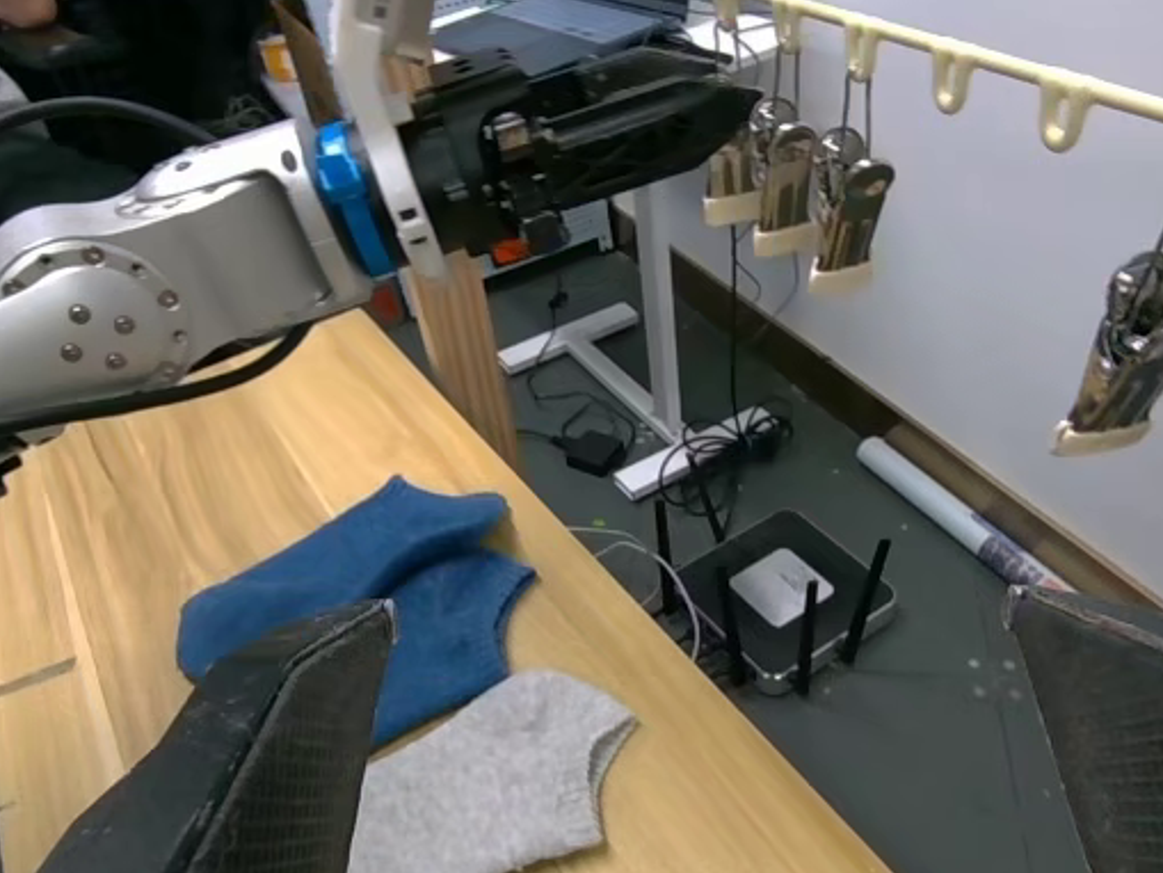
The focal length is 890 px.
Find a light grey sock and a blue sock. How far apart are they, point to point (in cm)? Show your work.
Light grey sock: at (492, 794), depth ≈ 36.9 cm
Blue sock: at (348, 563), depth ≈ 47.6 cm
Offset across the image ≈ 13.1 cm
Depth offset = 47.6 − 36.9 = 10.7 cm
Distance = √(offset across the image² + depth offset²) = √(13.1² + 10.7²) = 16.9 cm
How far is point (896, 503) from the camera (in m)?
1.373
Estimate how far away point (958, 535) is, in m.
1.282
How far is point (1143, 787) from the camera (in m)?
0.078
